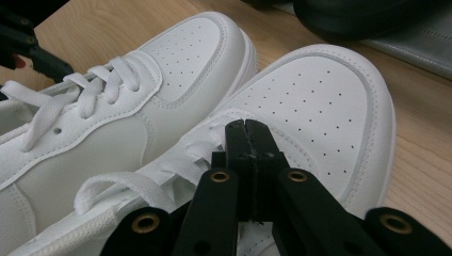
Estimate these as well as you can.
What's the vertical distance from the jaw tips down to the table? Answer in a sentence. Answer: I'd estimate 6.2 cm.
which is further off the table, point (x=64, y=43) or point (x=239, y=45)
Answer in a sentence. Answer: It's point (x=239, y=45).
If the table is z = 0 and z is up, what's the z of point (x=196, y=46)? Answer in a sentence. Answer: It's 5.7 cm up.
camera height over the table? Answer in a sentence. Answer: The camera is at 16.2 cm.
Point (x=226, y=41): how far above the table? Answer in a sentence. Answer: Its height is 5.3 cm.
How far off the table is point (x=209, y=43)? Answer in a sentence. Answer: Its height is 5.6 cm.
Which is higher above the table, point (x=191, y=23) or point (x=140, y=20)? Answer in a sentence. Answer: It's point (x=191, y=23).
